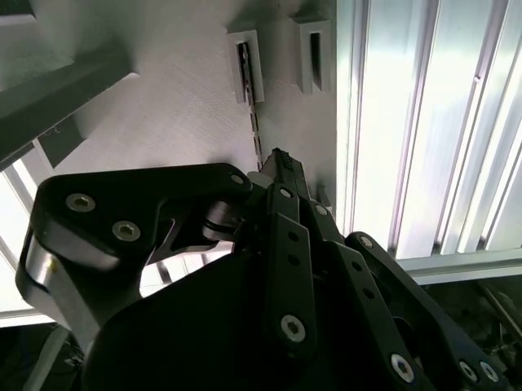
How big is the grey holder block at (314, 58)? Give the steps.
Real size ≈ 3.5 cm
Edges: (311, 18), (316, 85)
Apparent size = √((316 − 311)² + (85 − 18)²) = 67 px
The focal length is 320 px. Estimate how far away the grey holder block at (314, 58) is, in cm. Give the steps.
Depth = focal length × real size / apparent size = 320 × 3.5 / 67 = 16.7 cm
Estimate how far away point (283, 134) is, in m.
0.209
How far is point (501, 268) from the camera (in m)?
0.292
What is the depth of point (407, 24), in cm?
18.2
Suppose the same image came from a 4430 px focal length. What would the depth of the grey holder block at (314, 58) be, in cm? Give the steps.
Depth = focal length × real size / apparent size = 4430 × 3.5 / 67 = 231.4 cm
